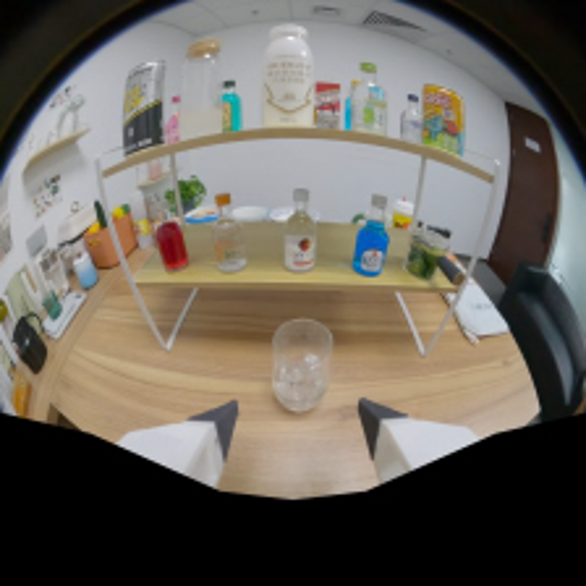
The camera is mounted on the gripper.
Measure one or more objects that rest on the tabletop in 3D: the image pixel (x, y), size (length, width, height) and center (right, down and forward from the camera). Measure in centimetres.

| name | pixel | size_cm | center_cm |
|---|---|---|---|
| clear drinking glass | [302, 351] | [6.9, 6.5, 13.2] | [1.0, 10.5, 26.9] |

